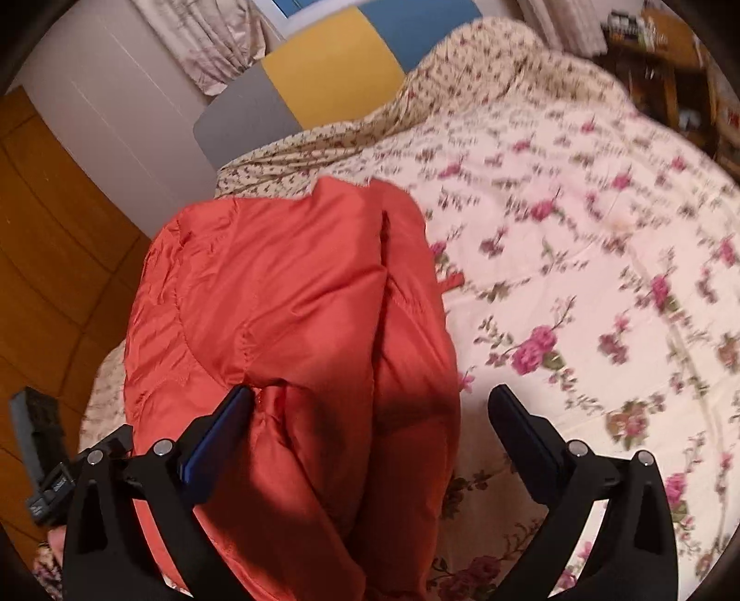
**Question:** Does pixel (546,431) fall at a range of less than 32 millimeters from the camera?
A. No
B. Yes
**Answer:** A. No

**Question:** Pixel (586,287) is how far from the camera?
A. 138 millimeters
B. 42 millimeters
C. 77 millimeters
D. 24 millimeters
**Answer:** A. 138 millimeters

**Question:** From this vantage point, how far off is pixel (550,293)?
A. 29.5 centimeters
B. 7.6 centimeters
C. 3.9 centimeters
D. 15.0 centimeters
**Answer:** D. 15.0 centimeters

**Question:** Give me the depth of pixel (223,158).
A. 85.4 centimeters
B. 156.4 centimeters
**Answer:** A. 85.4 centimeters

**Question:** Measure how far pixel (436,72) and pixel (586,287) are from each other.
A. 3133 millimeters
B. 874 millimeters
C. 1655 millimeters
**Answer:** B. 874 millimeters

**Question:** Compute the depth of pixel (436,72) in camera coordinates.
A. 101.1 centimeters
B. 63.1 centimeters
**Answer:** B. 63.1 centimeters

